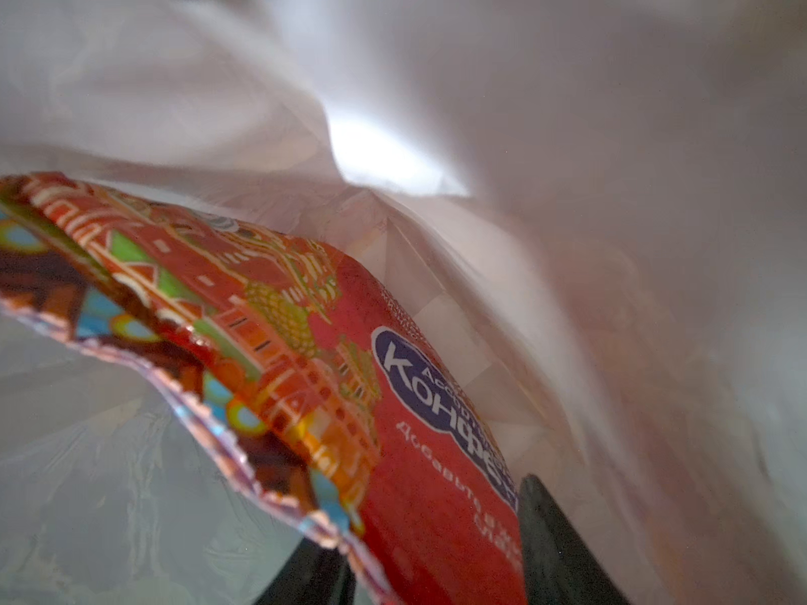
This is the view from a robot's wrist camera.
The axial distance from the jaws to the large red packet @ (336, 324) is 0.02 metres.
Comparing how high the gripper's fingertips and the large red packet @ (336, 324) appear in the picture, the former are lower.
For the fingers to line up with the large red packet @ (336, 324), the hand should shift 0.03 metres to the left.
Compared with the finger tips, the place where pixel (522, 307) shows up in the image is higher.
